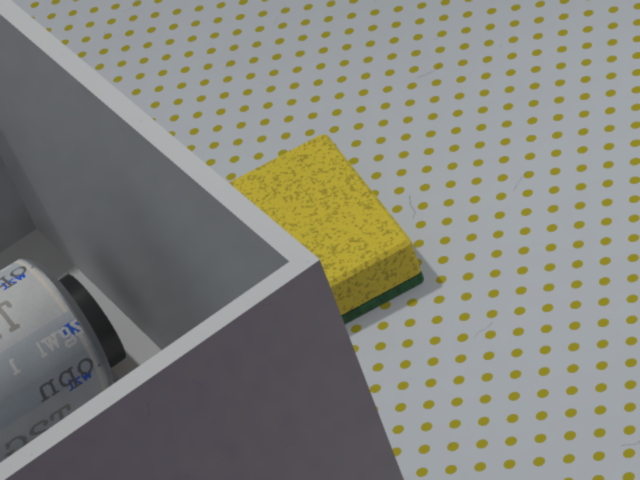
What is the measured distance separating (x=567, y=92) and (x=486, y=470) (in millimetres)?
256

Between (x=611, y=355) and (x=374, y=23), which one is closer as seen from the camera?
(x=611, y=355)

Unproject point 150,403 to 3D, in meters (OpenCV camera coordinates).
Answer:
(-0.062, 0.060, 0.873)

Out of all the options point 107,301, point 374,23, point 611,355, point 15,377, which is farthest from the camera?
point 374,23

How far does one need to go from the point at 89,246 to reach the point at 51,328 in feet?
0.58

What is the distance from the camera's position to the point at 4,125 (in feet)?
3.93

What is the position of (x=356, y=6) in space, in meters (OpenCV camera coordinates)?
(0.021, -0.133, 1.358)

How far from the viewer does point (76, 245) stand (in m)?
1.22

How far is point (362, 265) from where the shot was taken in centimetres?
116.0

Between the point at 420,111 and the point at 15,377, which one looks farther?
the point at 420,111

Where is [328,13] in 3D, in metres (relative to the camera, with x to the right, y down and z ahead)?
(0.005, -0.130, 1.360)

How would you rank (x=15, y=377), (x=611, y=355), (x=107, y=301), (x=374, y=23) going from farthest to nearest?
1. (x=374, y=23)
2. (x=107, y=301)
3. (x=611, y=355)
4. (x=15, y=377)

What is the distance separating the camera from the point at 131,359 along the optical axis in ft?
3.92

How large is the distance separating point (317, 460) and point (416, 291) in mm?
254

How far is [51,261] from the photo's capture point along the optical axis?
126.6 cm

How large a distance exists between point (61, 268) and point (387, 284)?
19.2cm

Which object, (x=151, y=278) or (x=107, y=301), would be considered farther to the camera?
(x=107, y=301)

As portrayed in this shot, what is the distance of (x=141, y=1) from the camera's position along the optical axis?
141.8 cm

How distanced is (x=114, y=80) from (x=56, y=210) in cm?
17.6

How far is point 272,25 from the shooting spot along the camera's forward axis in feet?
4.48

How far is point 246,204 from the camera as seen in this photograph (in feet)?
3.02

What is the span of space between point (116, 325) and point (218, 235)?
26.9 cm

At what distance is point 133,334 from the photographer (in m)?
1.21
